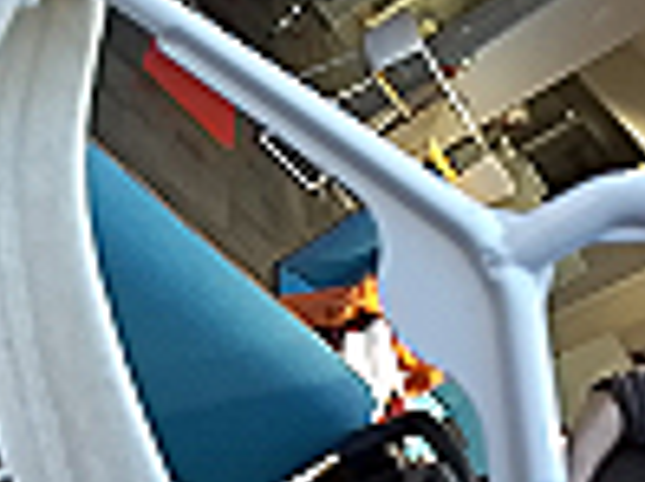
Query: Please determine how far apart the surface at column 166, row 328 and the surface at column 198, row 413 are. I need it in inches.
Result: 7.1 inches
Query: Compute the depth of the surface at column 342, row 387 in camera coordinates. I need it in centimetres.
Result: 98.5 centimetres
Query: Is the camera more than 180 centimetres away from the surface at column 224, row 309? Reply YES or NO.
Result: NO
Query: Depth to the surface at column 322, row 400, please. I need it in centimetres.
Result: 95.7 centimetres
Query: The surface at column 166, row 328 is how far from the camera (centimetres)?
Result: 80.9 centimetres
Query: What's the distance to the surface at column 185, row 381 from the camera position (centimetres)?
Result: 86.8 centimetres
